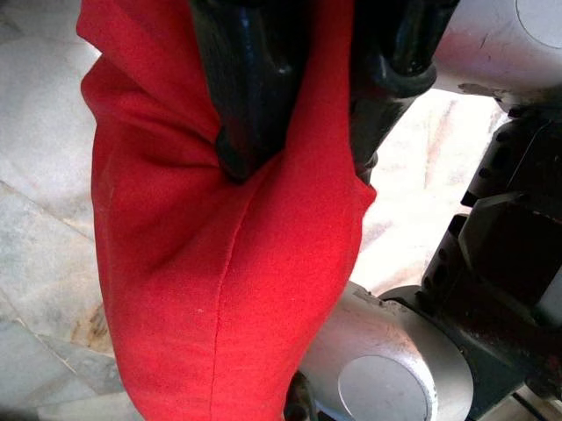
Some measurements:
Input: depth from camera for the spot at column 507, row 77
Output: Maybe 0.191 meters.
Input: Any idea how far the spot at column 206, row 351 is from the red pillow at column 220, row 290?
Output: My estimate is 0.020 meters.
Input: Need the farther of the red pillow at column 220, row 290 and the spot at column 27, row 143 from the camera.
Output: I think the spot at column 27, row 143.
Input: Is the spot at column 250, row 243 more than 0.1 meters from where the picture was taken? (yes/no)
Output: No
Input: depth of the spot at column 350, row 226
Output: That's 0.067 meters.
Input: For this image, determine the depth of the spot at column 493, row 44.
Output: About 0.178 meters from the camera.
